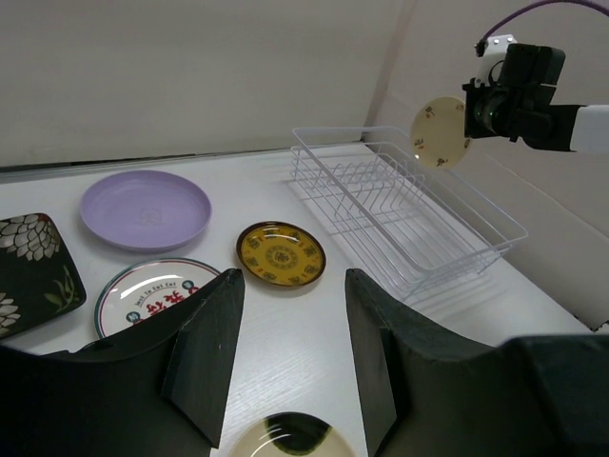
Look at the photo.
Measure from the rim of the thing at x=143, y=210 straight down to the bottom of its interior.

0.017 meters

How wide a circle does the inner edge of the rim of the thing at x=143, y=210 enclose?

0.178 meters

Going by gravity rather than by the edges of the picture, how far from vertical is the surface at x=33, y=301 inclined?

86 deg

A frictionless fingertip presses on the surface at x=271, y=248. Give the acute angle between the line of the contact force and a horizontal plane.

88 deg

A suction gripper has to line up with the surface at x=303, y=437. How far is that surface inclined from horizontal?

13 deg

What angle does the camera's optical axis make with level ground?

38 deg

